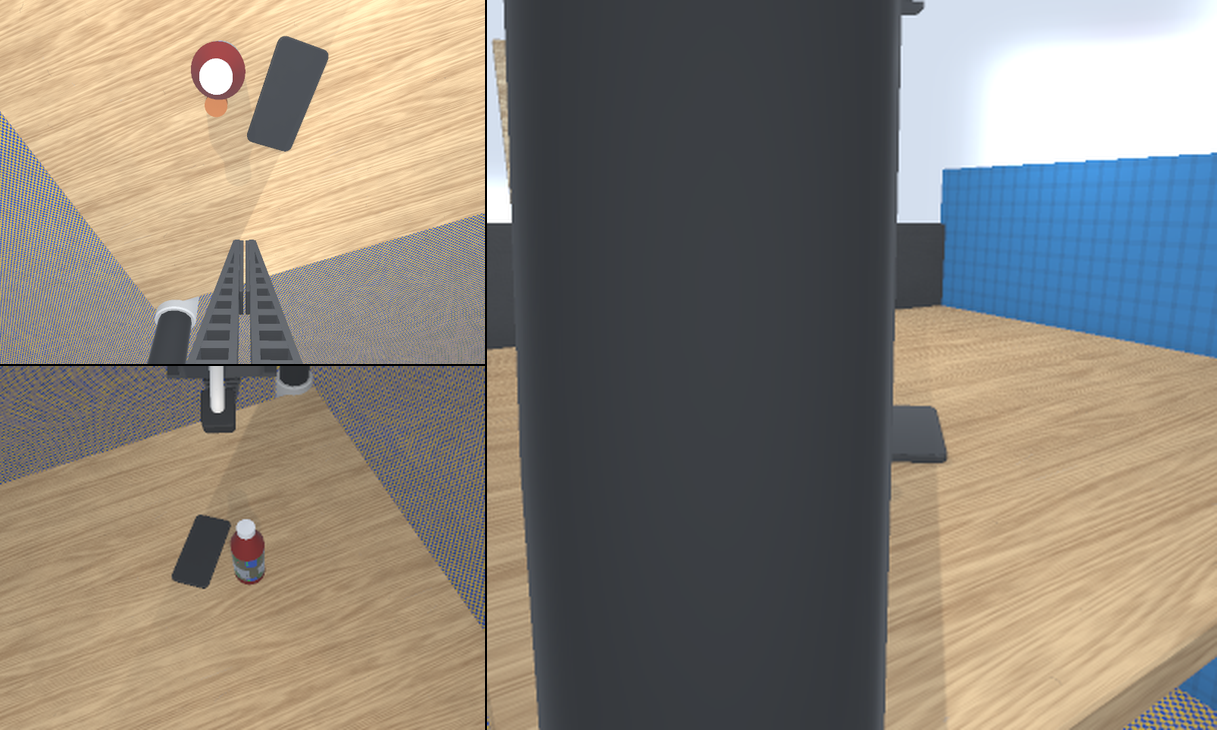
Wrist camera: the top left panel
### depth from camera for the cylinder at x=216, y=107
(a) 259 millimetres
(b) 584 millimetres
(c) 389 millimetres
(c)

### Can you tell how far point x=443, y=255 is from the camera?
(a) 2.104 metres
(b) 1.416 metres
(b)

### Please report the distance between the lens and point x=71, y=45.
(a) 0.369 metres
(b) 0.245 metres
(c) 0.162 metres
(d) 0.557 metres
(a)

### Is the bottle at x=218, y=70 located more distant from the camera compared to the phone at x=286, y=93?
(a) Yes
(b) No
(b)

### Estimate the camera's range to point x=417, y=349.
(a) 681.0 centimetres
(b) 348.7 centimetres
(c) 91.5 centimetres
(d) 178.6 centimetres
(d)

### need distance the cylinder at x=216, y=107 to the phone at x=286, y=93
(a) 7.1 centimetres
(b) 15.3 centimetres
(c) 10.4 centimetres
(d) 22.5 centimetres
(c)

